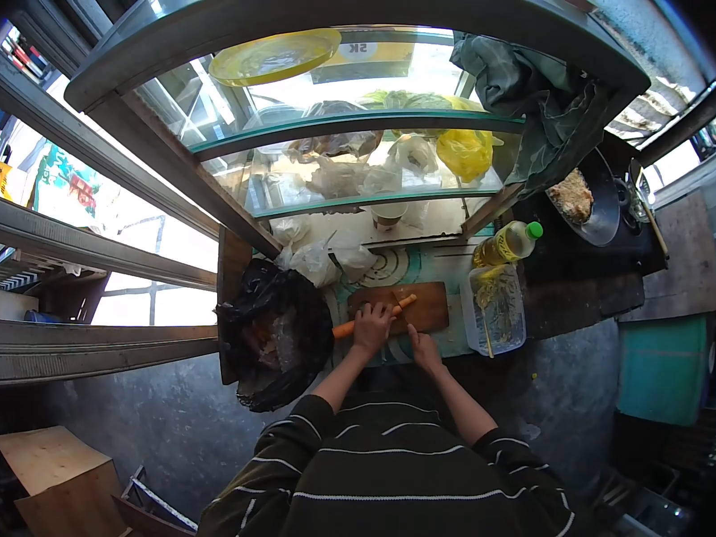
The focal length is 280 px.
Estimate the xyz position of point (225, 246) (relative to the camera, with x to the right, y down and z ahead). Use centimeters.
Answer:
(-27.3, -4.7, 52.4)

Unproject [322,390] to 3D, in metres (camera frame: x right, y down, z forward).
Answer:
(-0.057, 0.202, 0.422)

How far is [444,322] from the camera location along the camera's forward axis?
625 mm

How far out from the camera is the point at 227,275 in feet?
1.701

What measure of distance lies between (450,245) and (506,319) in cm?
24.0

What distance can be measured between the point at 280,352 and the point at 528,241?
53.2 cm

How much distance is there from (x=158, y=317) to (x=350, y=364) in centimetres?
154.5

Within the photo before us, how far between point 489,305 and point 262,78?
66.5 cm

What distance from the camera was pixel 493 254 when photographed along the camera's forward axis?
575 mm

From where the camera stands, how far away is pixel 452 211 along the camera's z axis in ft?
2.117

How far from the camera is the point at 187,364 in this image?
1.300 metres

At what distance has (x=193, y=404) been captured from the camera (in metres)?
1.276

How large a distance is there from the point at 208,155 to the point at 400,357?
570mm

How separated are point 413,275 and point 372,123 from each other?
452 millimetres

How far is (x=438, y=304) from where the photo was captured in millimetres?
634

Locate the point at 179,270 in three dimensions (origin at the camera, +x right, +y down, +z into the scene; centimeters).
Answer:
(-30.9, 0.2, 40.8)

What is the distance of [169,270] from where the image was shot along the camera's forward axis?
369 millimetres

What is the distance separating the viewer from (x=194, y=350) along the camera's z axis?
386mm
